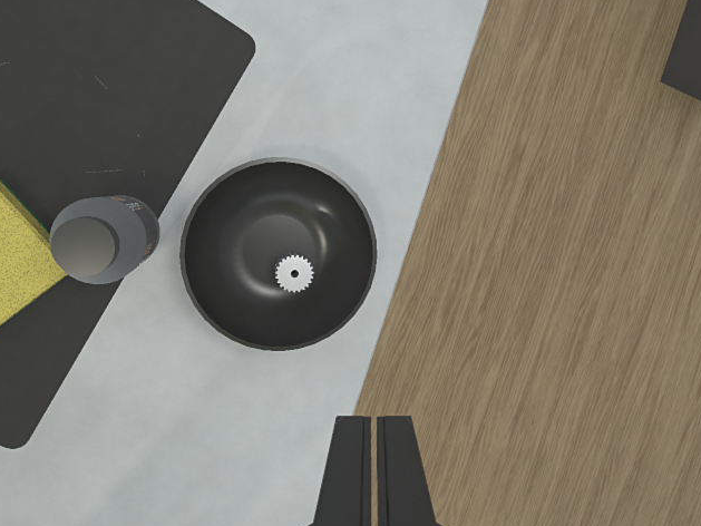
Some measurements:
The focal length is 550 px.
### Relative to the camera, is the bottle located at x=104, y=237 farther off than the bowl located at x=265, y=230? Reply YES or NO.
NO

### nearer the camera? pixel x=628, y=471 or the gear located at x=295, y=276
gear located at x=295, y=276

### hey which is further back, pixel x=276, y=303 or pixel x=635, y=343
pixel x=635, y=343

### Tell me the distance from the viewpoint to pixel x=438, y=364. Use meters.
1.462

